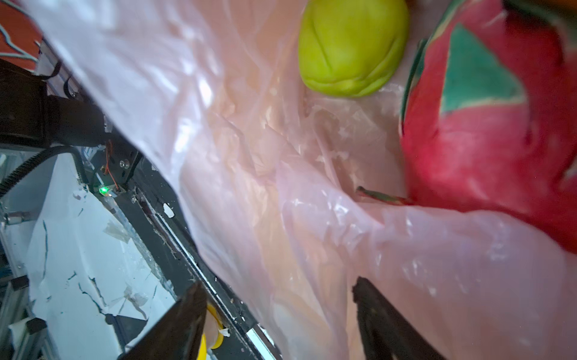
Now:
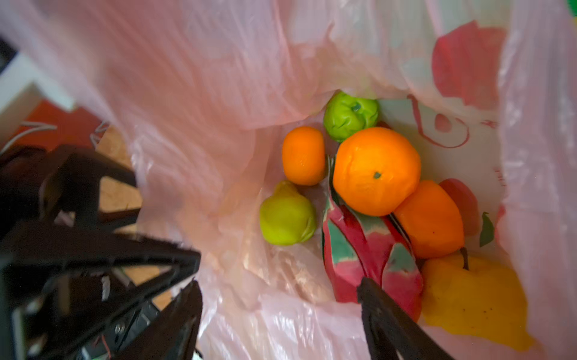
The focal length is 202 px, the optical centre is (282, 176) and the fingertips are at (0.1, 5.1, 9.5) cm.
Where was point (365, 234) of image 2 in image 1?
[567, 48]
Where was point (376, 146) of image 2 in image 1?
out of view
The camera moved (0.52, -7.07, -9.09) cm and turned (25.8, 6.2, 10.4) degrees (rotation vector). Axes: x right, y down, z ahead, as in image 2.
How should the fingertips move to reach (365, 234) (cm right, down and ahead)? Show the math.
In image 1: (567, 48)
Lens distortion: small
Without the rotation = (567, 48) rotated by (-25.8, -6.2, -10.4) degrees = (458, 127)
Parallax in y = 127 − 234 = -107 px
Pixels from centre = 127 − 176 = -49 px
Depth = (focal length × move down − pixels from centre × move ahead) / parallax = (202 × (-7.07) − (-49) × (-9.09)) / (-107) = (-1428.14 − 445.41) / (-107) = -1873.55 / (-107) = 17.5 cm
Right of the camera ≈ 7.2 cm
Down from the camera ≈ 4.7 cm
From the fingertips = (right, down, depth) − fingertips = (7.2, 4.7, 17.5) − (0.1, 5.1, 9.5) = (7.1, -0.4, 8.0) cm
Between the fingers? no
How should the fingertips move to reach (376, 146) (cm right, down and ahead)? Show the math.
In image 1: out of view, so can't triangulate
Depth by eye ≈ 17.8 cm
Right of the camera = (x − centre x) × depth / focal length = (376 − 282) × 17.8 / 202 = 8.3 cm
Down from the camera = (y − centre y) × depth / focal length = (146 − 176) × 17.8 / 202 = -2.6 cm
From the fingertips = (right, down, depth) − fingertips = (8.3, -2.6, 17.8) − (0.1, 5.1, 9.5) = (8.2, -7.7, 8.3) cm
Between the fingers? no
